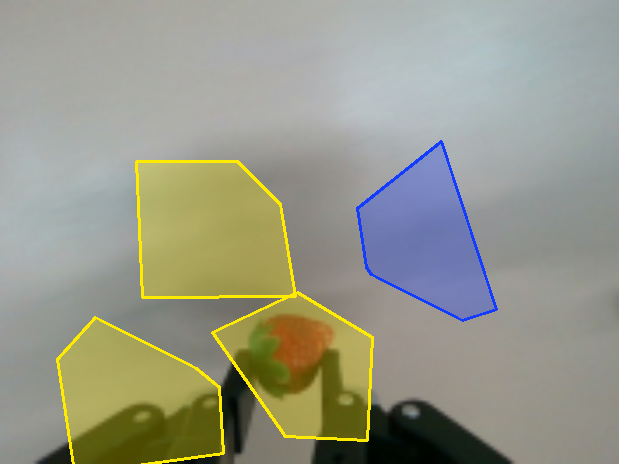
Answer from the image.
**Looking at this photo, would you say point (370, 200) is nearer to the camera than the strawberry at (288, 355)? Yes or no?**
No.

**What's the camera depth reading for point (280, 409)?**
About 275 mm.

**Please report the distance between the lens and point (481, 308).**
About 244 mm.

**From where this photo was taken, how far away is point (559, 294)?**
About 238 mm.

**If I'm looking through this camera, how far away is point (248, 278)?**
About 248 mm.

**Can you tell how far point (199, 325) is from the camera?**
About 260 mm.

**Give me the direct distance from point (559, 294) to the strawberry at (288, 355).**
About 193 mm.

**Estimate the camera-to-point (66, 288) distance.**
About 258 mm.

